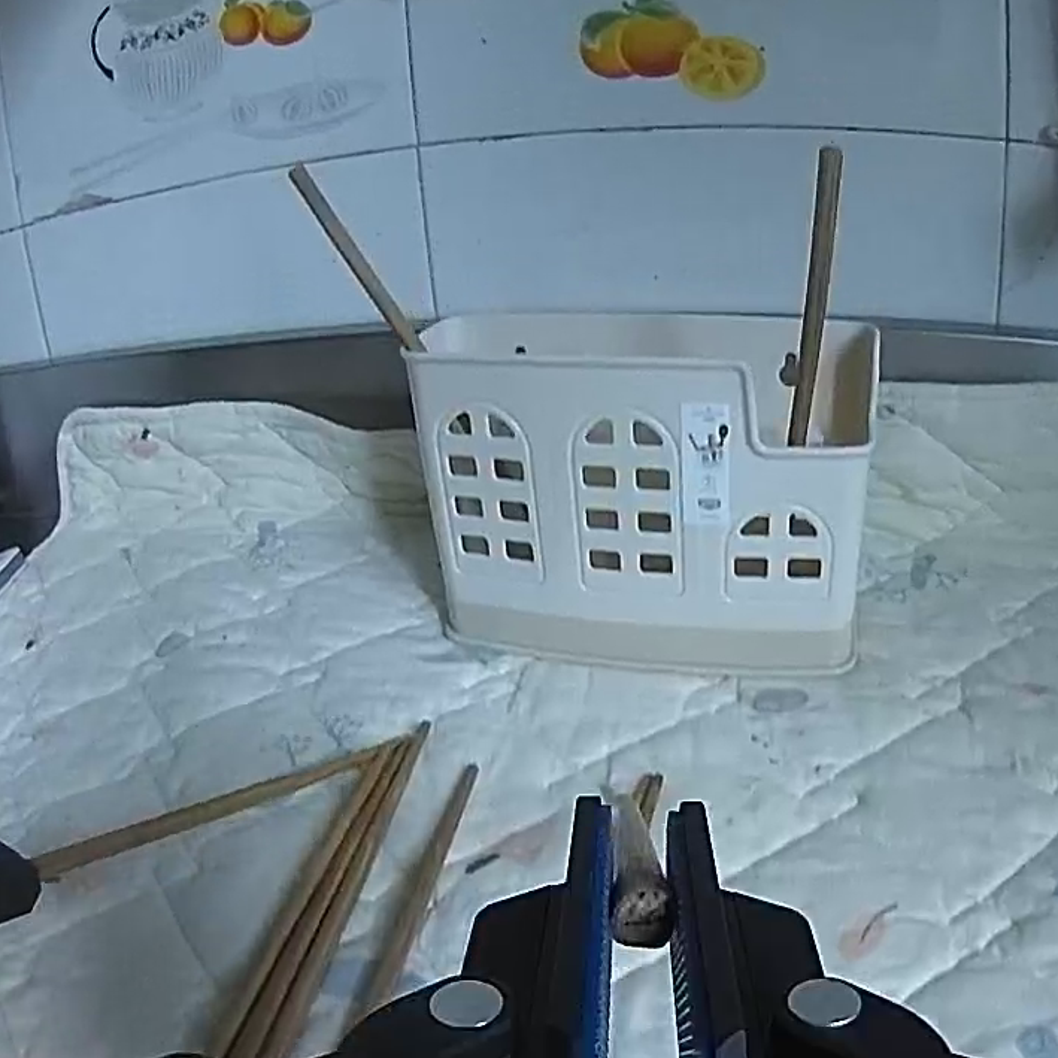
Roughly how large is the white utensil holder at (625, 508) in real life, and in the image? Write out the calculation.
True span ≈ 18.7 cm
Edge pixels: (427, 487), (864, 497)
Span in the image = √((864 - 427)² + (497 - 487)²) = 437 px
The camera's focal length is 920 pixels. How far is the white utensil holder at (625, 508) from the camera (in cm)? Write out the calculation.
Depth = focal length × true span / span in the image = 920 × 18.7 / 437 = 39.4 cm
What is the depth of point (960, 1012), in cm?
24.6
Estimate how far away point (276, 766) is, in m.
0.362
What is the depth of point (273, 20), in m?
0.443
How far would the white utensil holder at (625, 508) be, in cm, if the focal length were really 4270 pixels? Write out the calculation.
Depth = focal length × true span / span in the image = 4270 × 18.7 / 437 = 182.7 cm
